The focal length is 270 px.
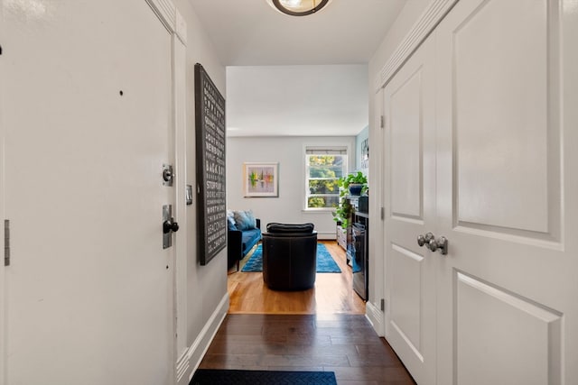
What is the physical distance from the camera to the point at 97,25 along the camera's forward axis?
2.80ft

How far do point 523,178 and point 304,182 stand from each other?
5.67 m

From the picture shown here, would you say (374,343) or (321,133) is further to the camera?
(321,133)

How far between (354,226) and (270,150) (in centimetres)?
374

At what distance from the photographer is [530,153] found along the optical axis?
818mm

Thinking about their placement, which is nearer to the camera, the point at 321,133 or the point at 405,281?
the point at 405,281

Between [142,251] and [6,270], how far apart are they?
547mm

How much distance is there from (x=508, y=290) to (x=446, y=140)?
663mm

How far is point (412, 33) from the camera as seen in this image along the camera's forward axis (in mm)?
1550

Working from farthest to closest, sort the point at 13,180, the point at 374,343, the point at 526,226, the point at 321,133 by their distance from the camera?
the point at 321,133 > the point at 374,343 > the point at 526,226 > the point at 13,180

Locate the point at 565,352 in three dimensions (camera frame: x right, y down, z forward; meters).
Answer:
(0.76, 0.44, 0.73)

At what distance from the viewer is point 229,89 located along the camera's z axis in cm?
362

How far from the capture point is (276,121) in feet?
16.9

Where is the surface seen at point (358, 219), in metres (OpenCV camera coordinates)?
(0.84, 0.33, 3.27)

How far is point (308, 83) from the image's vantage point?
3410 mm

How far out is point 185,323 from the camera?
1.51 meters

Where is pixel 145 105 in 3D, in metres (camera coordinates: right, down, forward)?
(-0.61, -0.37, 1.13)

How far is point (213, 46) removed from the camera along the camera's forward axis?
2.14 meters

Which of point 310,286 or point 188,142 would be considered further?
point 310,286

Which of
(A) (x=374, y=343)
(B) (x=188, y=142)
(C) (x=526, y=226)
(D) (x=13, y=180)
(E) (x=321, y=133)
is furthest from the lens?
(E) (x=321, y=133)

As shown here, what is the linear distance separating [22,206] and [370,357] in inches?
77.7

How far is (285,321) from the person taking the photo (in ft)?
7.52

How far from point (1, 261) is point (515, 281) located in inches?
54.4
